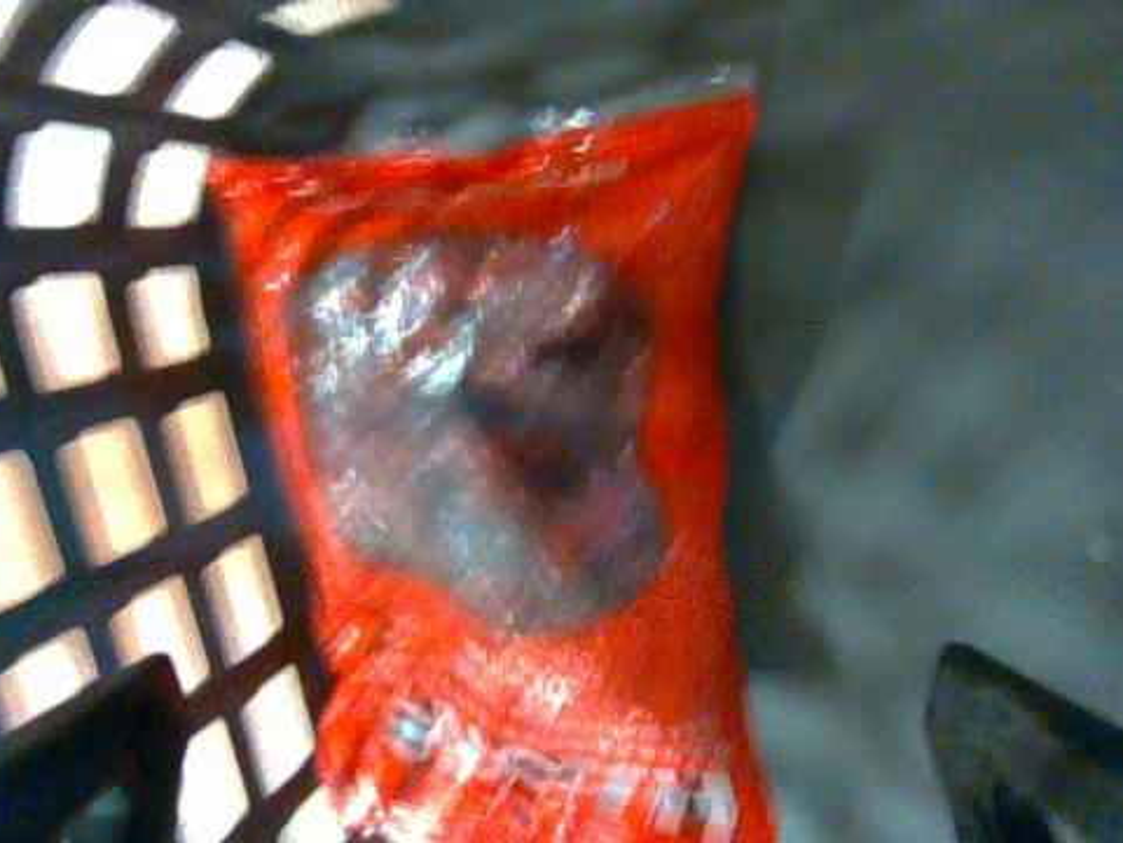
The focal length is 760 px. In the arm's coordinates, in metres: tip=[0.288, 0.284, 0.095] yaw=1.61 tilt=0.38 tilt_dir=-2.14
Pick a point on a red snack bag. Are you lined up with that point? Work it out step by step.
Red snack bag: at (480, 291)
Where the gripper would land: (634, 559)
Error right in the picture: about -0.029 m
Error up in the picture: about 0.046 m
Picture right, in the arm's axes = (cos(yaw), sin(yaw)) = (cos(1.61), sin(1.61)) = (-0.039, 0.999)
Picture up, in the arm's axes = (-sin(yaw), cos(yaw)) = (-0.999, -0.039)
Move = error right * picture right + error up * picture up = -0.029 * (-0.039, 0.999) + 0.046 * (-0.999, -0.039) = (-0.045, -0.031) m
New position = tip + move = (0.288, 0.284) + (-0.045, -0.031) = (0.243, 0.253) m
Length of the move = sqrt((-0.045)^2 + (-0.031)^2) = 0.055 m
Lined up (within 0.02 m)? 0.055 >= 0.02, so no
